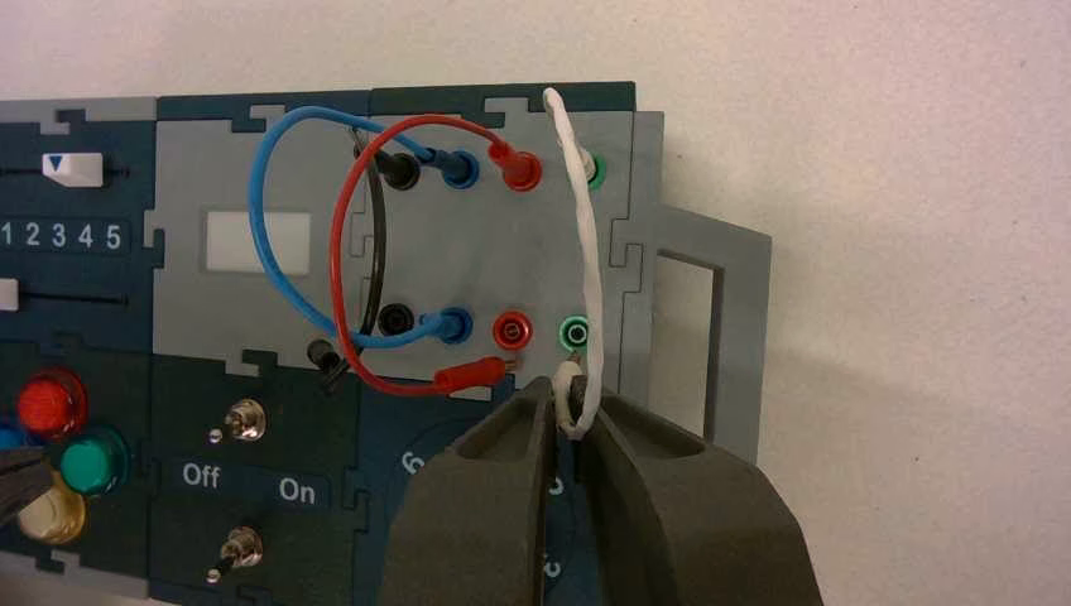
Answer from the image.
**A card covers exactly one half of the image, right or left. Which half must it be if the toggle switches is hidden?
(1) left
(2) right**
1

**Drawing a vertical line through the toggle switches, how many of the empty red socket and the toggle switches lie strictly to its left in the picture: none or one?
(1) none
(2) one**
1

